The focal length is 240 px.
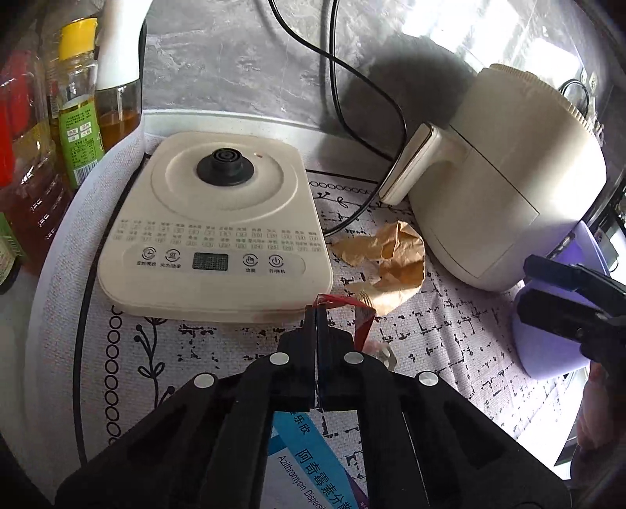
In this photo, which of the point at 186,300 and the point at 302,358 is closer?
the point at 302,358

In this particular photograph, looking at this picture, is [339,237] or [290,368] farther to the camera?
[339,237]

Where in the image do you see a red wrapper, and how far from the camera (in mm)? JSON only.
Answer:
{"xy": [362, 313], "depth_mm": 141}

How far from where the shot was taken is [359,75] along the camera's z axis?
0.199 meters

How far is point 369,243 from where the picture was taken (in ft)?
0.669

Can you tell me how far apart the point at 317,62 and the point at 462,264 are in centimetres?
28.9

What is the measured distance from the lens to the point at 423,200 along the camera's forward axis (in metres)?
0.285

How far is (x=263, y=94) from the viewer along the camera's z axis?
0.244 meters

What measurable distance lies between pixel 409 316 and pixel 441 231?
0.110 meters

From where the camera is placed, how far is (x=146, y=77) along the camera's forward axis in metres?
0.177

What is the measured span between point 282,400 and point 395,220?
10.86 inches

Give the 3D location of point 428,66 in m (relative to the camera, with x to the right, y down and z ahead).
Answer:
(0.160, -0.253, 0.229)

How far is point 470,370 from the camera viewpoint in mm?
183

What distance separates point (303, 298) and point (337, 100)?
239mm

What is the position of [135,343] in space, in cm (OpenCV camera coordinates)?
(-11.7, 6.1, 11.9)

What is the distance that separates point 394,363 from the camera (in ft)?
0.555

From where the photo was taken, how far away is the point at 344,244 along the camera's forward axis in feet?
0.724

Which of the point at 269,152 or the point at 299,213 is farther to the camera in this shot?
the point at 269,152
